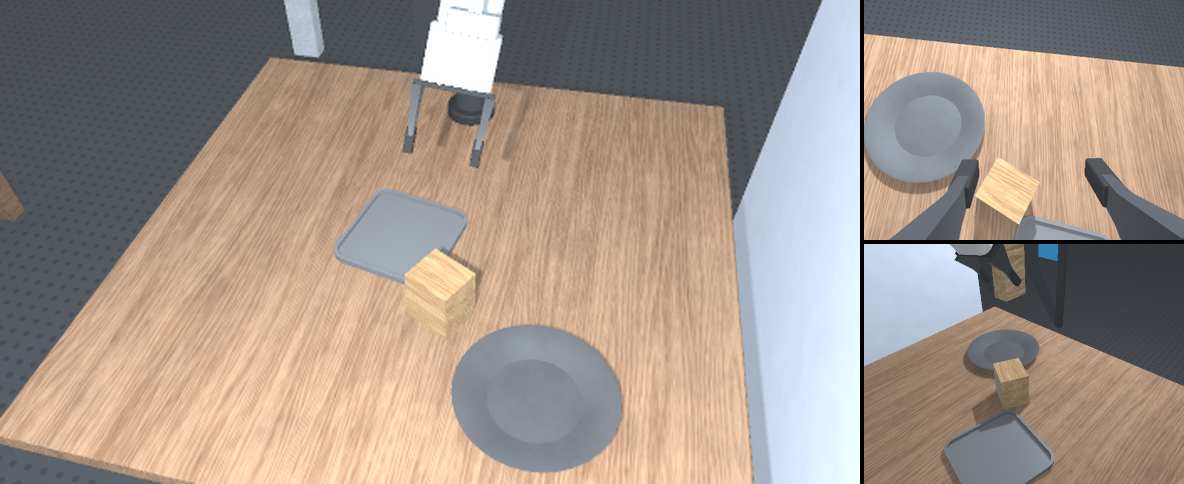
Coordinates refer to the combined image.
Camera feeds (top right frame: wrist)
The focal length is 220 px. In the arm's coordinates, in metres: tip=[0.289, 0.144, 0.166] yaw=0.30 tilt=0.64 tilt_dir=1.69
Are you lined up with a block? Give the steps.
Block: at (1007, 190)
Where the gripper would land if it went straight down: (1004, 185)
Gap right in the picture ≈ 0.005 m
Gap up in the picture ≈ -0.007 m
Picture right, in the arm's axes = (cos(yaw), sin(yaw)) = (cos(0.30), sin(0.30)) = (0.955, 0.296)
Picture up, in the arm's axes = (-sin(yaw), cos(yaw)) = (-0.296, 0.955)
Move = gap right × picture right + gap up × picture up = 0.005 × (0.955, 0.296) + (-0.007) × (-0.296, 0.955) = (0.007, -0.005) m
Goal = tip + move = (0.289, 0.144) + (0.007, -0.005) = (0.296, 0.139) m
Distance to move = √(0.007² + (-0.005)²) = 0.009 m
Lined up (within 0.02 m)? 0.009 < 0.02, so yes
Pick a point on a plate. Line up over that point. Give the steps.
Plate: at (924, 127)
Where the gripper would land if it went straight down: (1004, 185)
Gap right in the picture ≈ -0.146 m
Gap up in the picture ≈ 0.107 m
Picture right, in the arm's axes = (cos(yaw), sin(yaw)) = (cos(0.30), sin(0.30)) = (0.955, 0.296)
Picture up, in the arm's axes = (-sin(yaw), cos(yaw)) = (-0.296, 0.955)
Move = gap right × picture right + gap up × picture up = -0.146 × (0.955, 0.296) + 0.107 × (-0.296, 0.955) = (-0.171, 0.059) m
Goal = tip + move = (0.289, 0.144) + (-0.171, 0.059) = (0.118, 0.203) m
Distance to move = √((-0.171)² + 0.059²) = 0.181 m
Lined up already (within 0.02 m)? 0.181 ≥ 0.02, so no
